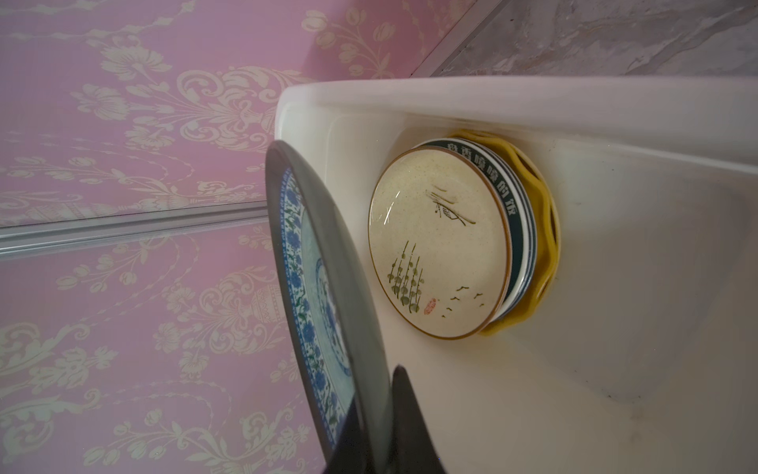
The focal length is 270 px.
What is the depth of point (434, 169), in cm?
26.6
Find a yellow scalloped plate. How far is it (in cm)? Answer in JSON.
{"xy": [543, 204], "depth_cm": 21.1}
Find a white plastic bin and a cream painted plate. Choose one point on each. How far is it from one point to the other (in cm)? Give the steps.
White plastic bin: at (620, 384), depth ≈ 21.8 cm
Cream painted plate: at (438, 228), depth ≈ 28.0 cm
Offset across the image ≈ 18.1 cm
Depth offset = 28.0 − 21.8 = 6.2 cm
Total distance = √(offset across the image² + depth offset²) = √(18.1² + 6.2²) = 19.1 cm
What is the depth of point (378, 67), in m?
0.328
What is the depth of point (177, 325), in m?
0.514
